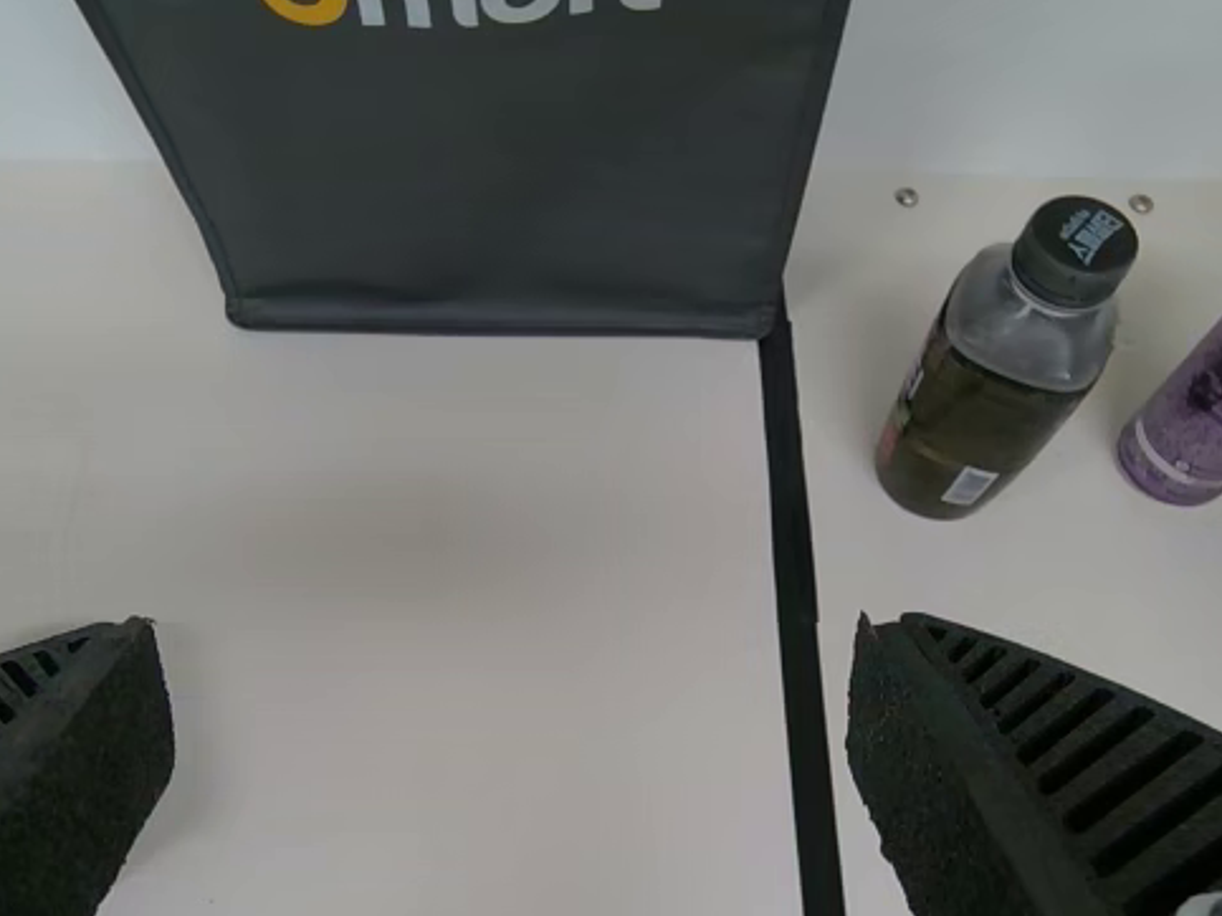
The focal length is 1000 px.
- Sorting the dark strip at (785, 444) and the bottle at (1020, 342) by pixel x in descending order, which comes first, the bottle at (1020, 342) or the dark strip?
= the bottle
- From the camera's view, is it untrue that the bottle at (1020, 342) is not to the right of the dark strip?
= yes
